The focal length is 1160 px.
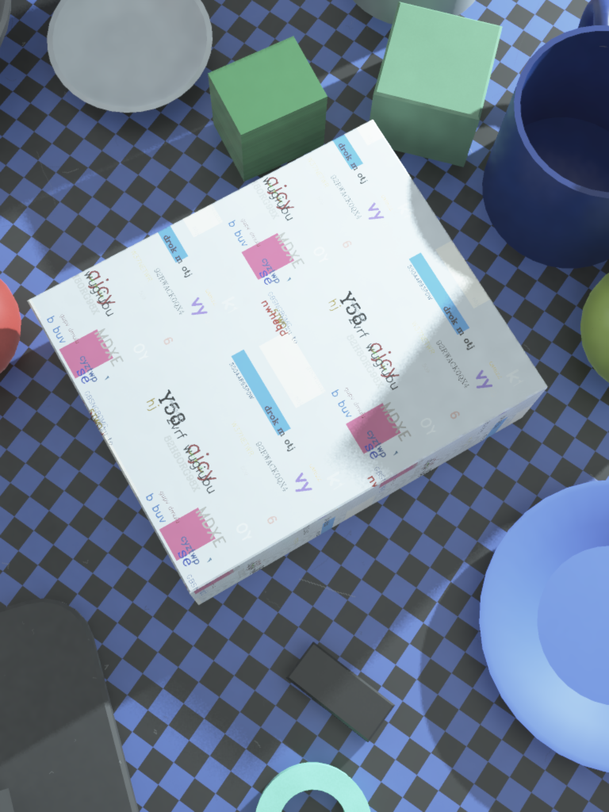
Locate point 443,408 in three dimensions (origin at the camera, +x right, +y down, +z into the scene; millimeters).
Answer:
(65, 1, 542)

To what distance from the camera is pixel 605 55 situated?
0.58 meters

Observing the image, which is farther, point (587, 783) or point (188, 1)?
point (188, 1)

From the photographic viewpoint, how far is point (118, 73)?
0.65 m

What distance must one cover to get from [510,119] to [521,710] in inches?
11.14

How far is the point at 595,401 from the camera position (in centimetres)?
60.9

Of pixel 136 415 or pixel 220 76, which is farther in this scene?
pixel 220 76

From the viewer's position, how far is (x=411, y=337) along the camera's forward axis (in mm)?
551

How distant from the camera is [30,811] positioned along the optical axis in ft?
1.78

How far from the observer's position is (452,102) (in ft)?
1.93

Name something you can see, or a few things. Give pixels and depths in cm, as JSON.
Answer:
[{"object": "box", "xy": [286, 358], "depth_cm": 54.7}, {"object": "bowl", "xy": [129, 50], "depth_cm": 65.0}]

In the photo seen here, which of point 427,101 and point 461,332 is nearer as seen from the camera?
point 461,332

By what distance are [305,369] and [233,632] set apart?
13.7 cm

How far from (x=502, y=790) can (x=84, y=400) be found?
27.3 cm

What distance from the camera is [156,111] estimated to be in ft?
2.12

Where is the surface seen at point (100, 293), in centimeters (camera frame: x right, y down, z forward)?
(-9.7, -5.3, 55.3)

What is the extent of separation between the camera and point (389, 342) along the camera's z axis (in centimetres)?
55.0

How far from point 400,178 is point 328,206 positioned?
38mm
